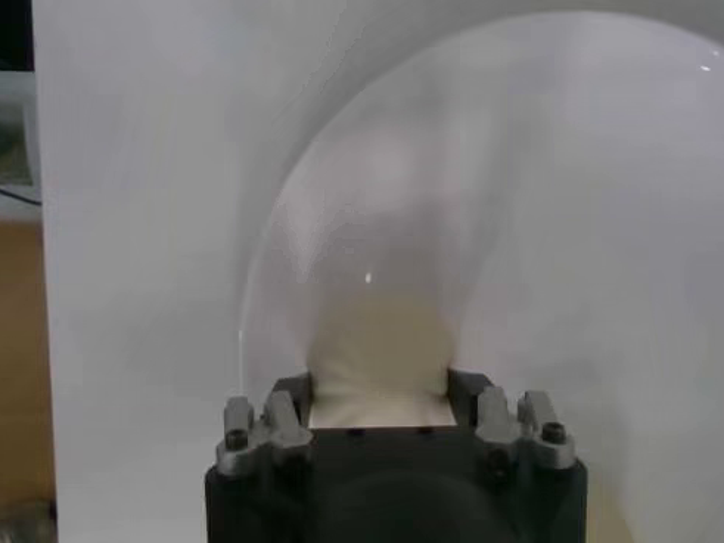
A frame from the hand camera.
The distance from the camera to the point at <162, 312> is 0.255 m.
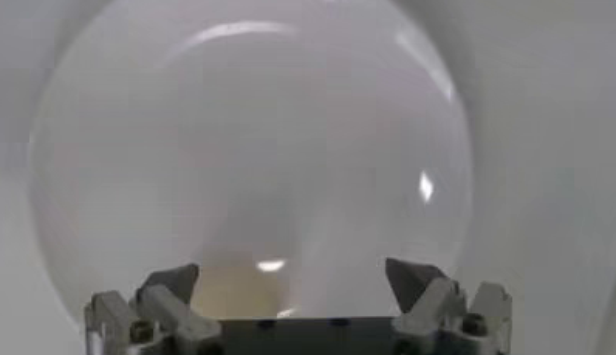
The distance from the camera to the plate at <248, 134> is 0.376 m.
